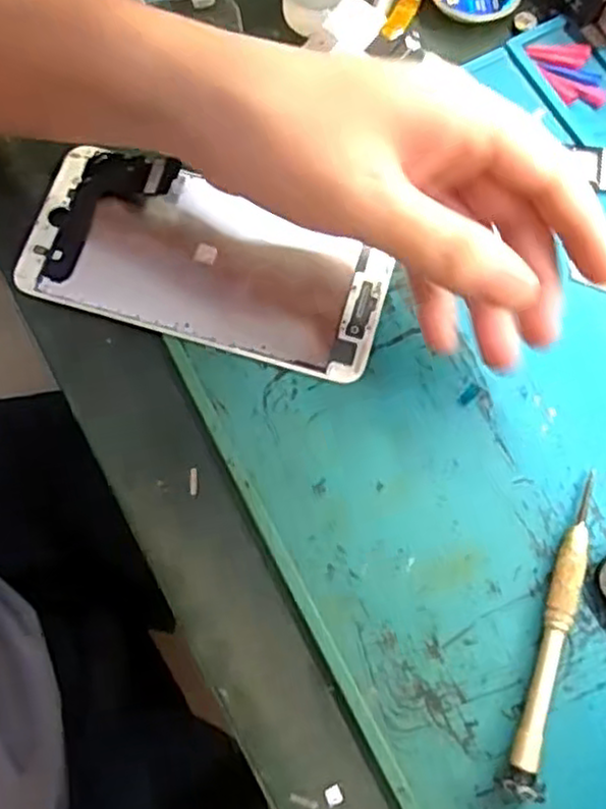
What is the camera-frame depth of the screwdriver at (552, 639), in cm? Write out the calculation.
Edge pixels: (590, 474), (521, 801)
Real size across the line of sight ≈ 12.2 cm
Size in the image = √((590 - 521)² + (801 - 474)²) = 334 px
Focal length ≈ 730 px
Depth = focal length × real size / size in the image = 730 × 12.2 / 334 = 26.7 cm
